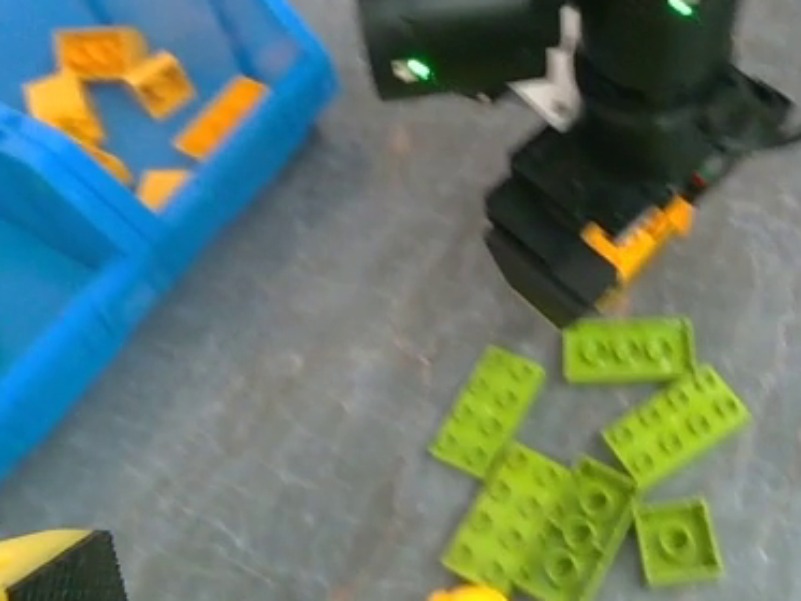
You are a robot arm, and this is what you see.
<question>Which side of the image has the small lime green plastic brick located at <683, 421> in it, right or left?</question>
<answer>right</answer>
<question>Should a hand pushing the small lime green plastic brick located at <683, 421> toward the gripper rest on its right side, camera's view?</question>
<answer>yes</answer>
